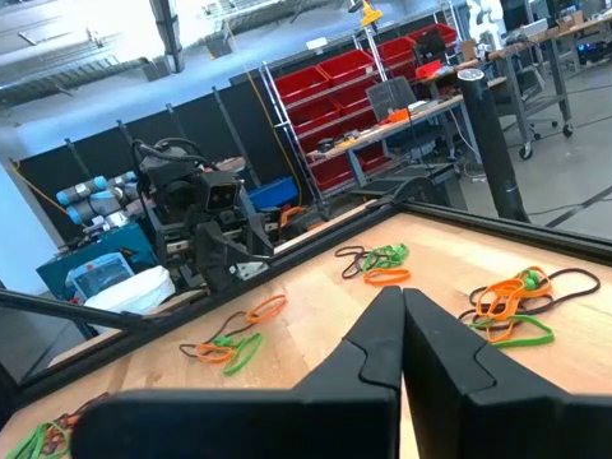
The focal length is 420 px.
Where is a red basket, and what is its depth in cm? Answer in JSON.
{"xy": [302, 83], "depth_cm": 375.5}
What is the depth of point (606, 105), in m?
3.94
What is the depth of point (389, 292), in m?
0.10
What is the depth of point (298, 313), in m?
0.58
